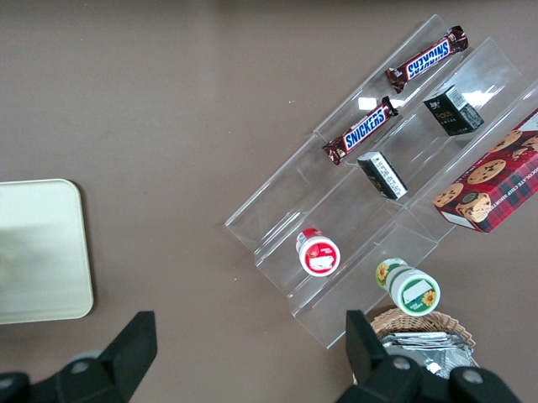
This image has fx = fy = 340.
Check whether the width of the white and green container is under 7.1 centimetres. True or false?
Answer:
true
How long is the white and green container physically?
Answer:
It's 8.7 centimetres long.
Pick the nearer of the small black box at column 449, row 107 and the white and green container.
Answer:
The white and green container is the nearer one.
